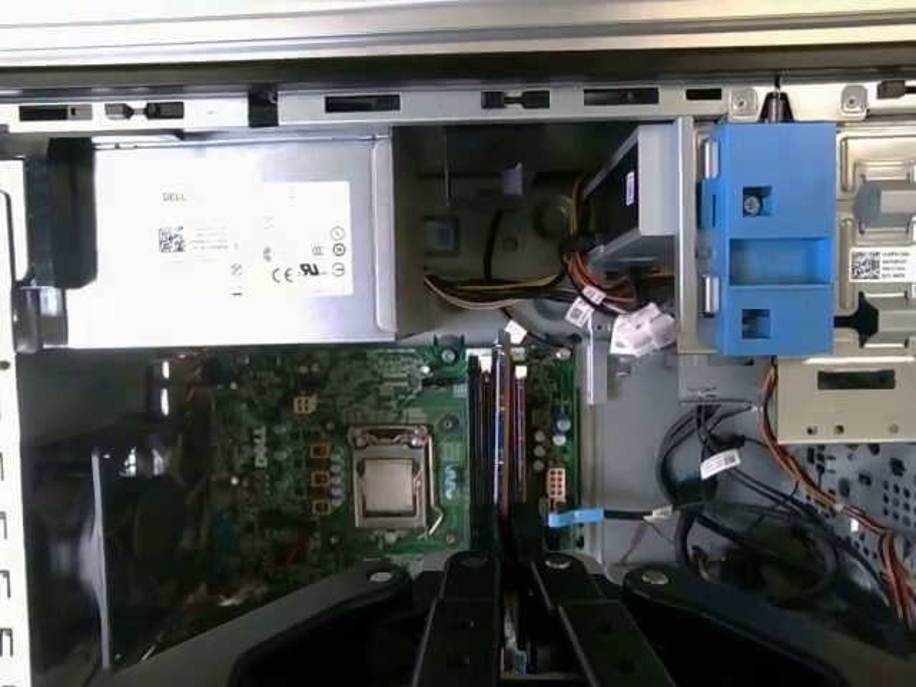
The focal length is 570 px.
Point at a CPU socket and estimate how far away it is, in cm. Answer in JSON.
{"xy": [392, 457], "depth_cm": 35.8}
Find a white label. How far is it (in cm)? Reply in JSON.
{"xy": [723, 461], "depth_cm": 33.1}
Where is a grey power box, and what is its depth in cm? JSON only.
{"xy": [234, 242], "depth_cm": 21.5}
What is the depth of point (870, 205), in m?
0.203
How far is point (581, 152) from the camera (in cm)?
26.9
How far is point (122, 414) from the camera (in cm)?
27.2
